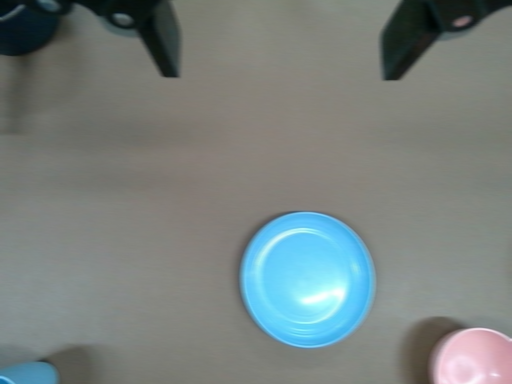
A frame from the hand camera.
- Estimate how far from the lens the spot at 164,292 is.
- 20.6 inches
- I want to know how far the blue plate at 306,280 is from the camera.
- 20.7 inches
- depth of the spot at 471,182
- 22.6 inches
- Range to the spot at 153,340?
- 20.0 inches
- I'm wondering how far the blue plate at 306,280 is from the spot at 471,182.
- 12.9 inches
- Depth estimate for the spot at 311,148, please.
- 22.7 inches
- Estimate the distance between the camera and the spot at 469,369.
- 19.9 inches
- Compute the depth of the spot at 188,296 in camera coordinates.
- 20.6 inches
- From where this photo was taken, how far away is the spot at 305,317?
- 20.2 inches
